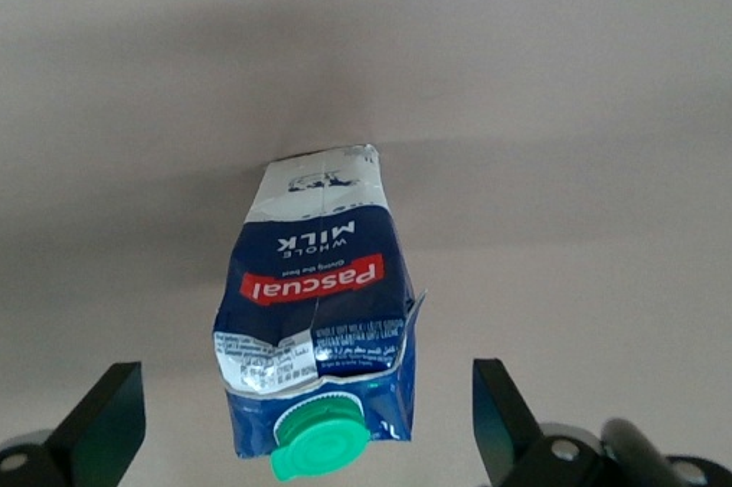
Seen from my wrist camera, is the green cap at column 323, row 434 above or below my line, and how far, in centimeters?
Jog 3.1 cm down.
